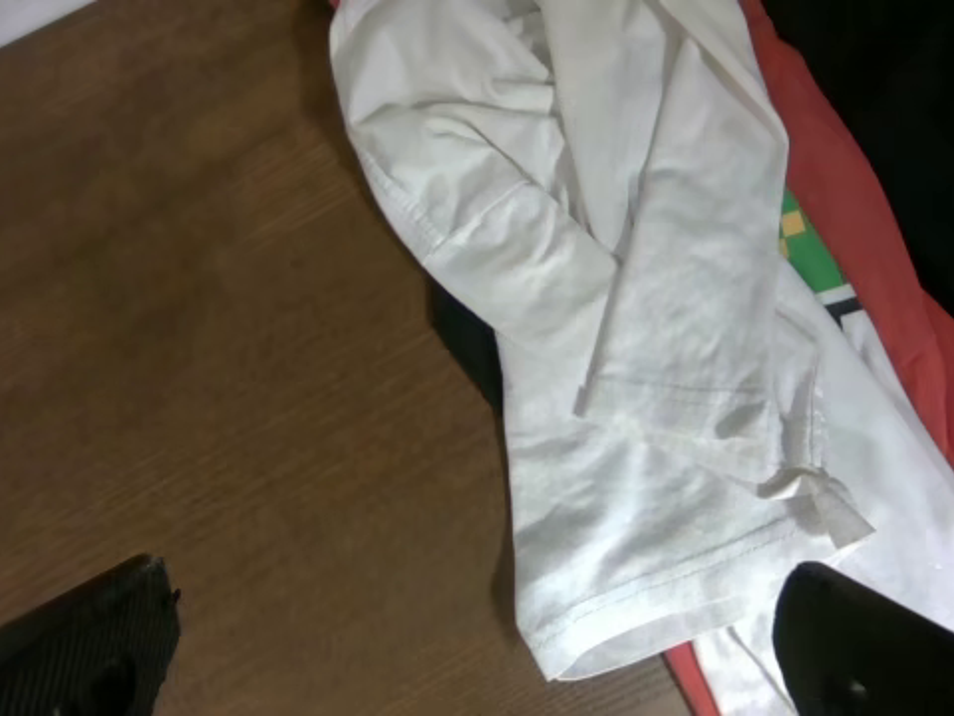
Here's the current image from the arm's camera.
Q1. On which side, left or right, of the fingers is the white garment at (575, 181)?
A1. right

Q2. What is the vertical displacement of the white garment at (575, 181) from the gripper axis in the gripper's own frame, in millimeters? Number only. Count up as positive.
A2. 25

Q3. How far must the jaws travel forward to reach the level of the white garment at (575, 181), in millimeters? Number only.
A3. 207

